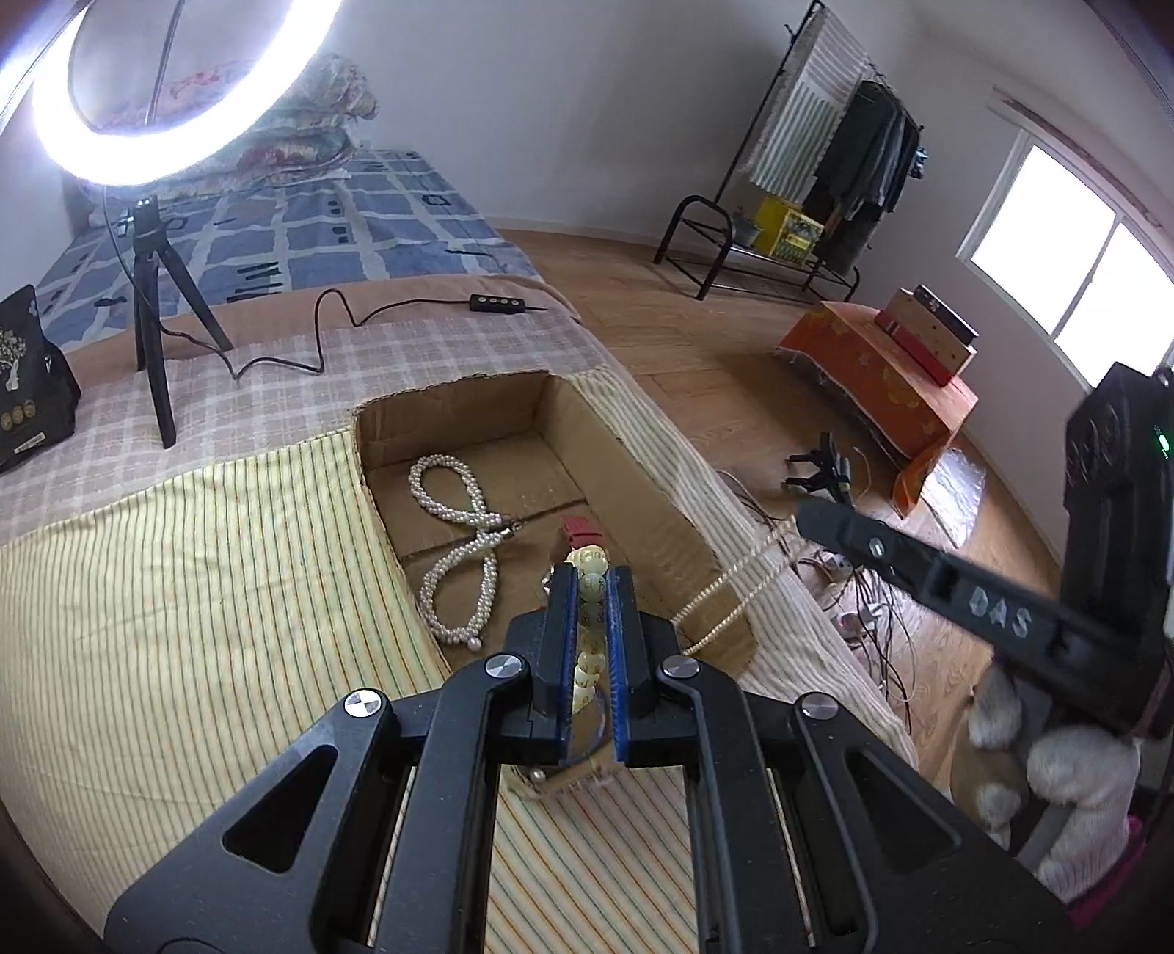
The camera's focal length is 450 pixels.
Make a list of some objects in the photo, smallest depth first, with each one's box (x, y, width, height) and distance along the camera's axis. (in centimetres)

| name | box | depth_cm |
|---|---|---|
| white pearl necklace | [408, 454, 111, 198] | 29.8 |
| cardboard box | [355, 372, 399, 301] | 36.7 |
| black inline cable controller | [469, 294, 69, 20] | 50.8 |
| cardboard box | [913, 285, 66, 61] | 126.6 |
| cardboard box | [876, 290, 100, 95] | 139.7 |

